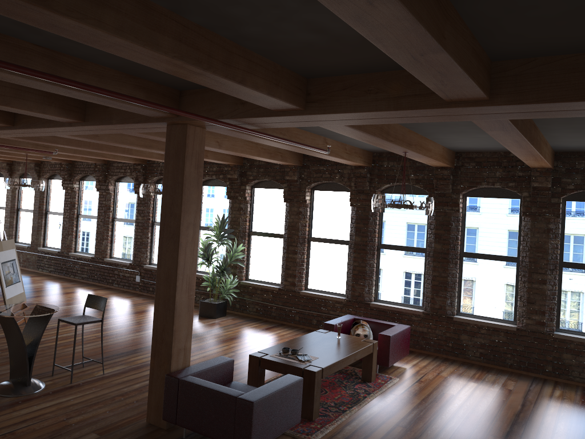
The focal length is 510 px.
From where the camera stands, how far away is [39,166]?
1458cm

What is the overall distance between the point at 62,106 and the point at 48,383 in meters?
3.31

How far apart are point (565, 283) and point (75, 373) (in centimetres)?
705

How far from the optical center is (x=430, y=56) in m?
2.61

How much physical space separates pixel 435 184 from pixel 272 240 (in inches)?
143

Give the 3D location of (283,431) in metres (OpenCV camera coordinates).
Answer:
(-0.09, 2.24, 4.82)

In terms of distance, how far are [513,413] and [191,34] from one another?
573 centimetres

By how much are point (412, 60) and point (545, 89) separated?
3.86 feet

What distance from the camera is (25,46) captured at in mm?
3694

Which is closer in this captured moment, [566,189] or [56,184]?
[566,189]

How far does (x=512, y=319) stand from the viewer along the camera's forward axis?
7983mm

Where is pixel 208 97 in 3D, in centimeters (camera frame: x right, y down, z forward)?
(-80, -94, 483)

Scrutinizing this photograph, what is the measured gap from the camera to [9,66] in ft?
9.85

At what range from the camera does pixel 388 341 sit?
7106 millimetres

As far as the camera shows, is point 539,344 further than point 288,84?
Yes

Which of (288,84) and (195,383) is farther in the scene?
(195,383)

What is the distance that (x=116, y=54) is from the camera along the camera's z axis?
2.94m

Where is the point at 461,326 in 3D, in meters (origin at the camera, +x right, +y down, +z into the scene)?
(2.74, 2.11, 8.22)

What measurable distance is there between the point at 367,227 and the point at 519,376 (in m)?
3.37

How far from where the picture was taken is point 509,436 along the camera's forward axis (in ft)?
17.8

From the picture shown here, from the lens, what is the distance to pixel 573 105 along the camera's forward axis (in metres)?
3.30

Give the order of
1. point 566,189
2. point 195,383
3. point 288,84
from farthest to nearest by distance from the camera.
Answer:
point 566,189, point 195,383, point 288,84

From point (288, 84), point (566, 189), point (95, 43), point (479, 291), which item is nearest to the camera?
point (95, 43)
